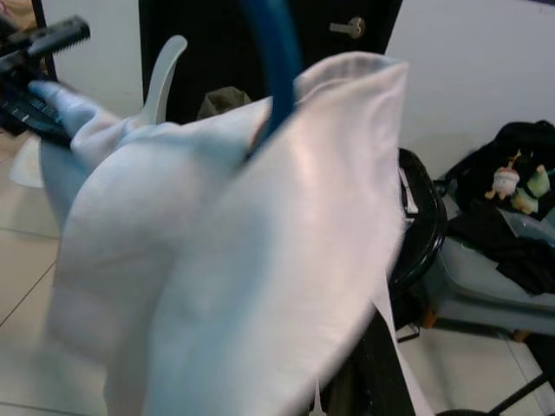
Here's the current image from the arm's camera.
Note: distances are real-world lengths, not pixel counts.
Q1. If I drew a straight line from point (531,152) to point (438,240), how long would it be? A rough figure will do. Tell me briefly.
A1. About 692 mm.

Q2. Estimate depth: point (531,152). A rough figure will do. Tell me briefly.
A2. Roughly 1002 mm from the viewpoint.

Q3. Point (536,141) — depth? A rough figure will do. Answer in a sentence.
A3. I'd say 988 mm.

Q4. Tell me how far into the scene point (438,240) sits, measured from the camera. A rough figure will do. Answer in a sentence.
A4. It's about 542 mm away.

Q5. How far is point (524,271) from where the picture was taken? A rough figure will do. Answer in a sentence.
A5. It's roughly 917 mm from the lens.

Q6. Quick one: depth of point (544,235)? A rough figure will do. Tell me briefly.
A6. 954 mm from the camera.

